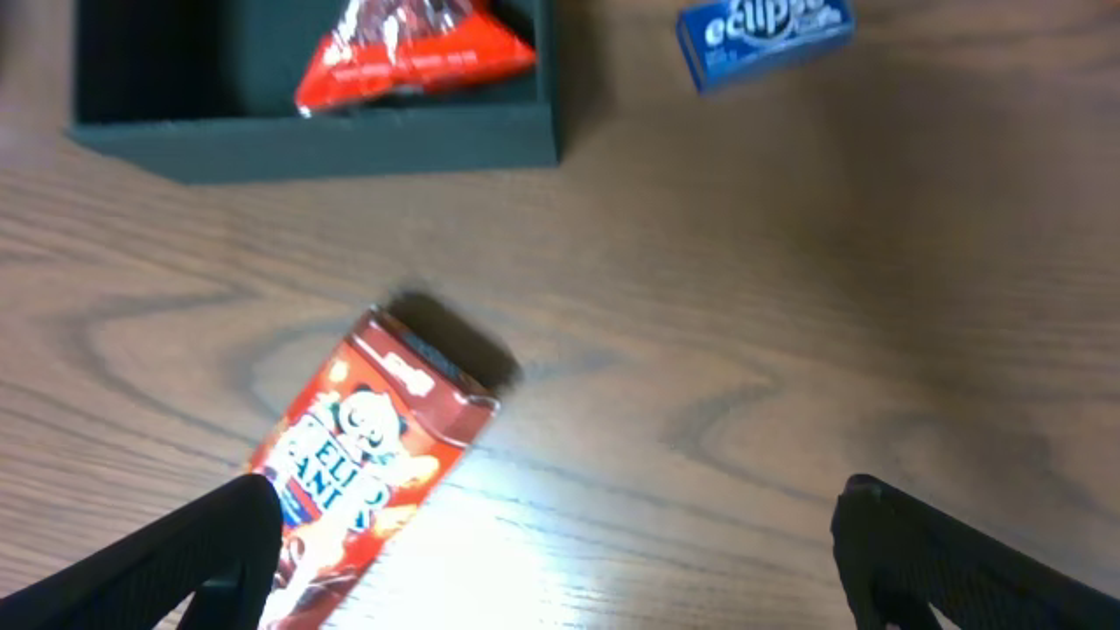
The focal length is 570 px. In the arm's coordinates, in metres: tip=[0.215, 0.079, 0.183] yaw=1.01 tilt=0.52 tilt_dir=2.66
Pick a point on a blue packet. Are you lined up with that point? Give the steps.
Blue packet: at (744, 35)
Spot straight below the gripper: (572, 417)
Offset right in the image ≈ 0.082 m
Offset up in the image ≈ 0.186 m
Image right, in the arm's axes = (cos(yaw), sin(yaw)) = (cos(1.01), sin(1.01)) = (0.532, 0.847)
Image up, in the arm's axes = (-sin(yaw), cos(yaw)) = (-0.847, 0.532)
Move = offset right × image right + offset up × image up = 0.082 × (0.532, 0.847) + 0.186 × (-0.847, 0.532) = (-0.114, 0.168) m
New position = tip + move = (0.215, 0.079) + (-0.114, 0.168) = (0.101, 0.247) m
Distance to move = √((-0.114)² + 0.168²) = 0.203 m
Lined up (within 0.02 m)? 0.203 ≥ 0.02, so no
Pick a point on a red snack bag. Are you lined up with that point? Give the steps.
Red snack bag: at (387, 417)
Spot straight below the gripper: (572, 417)
Offset right in the image ≈ -0.080 m
Offset up in the image ≈ 0.003 m
Image right, in the arm's axes = (cos(yaw), sin(yaw)) = (cos(1.01), sin(1.01)) = (0.532, 0.847)
Image up, in the arm's axes = (-sin(yaw), cos(yaw)) = (-0.847, 0.532)
Move = offset right × image right + offset up × image up = -0.080 × (0.532, 0.847) + 0.003 × (-0.847, 0.532) = (-0.045, -0.066) m
New position = tip + move = (0.215, 0.079) + (-0.045, -0.066) = (0.170, 0.013) m
Distance to move = √((-0.045)² + (-0.066)²) = 0.080 m
Lined up (within 0.02 m)? 0.080 ≥ 0.02, so no
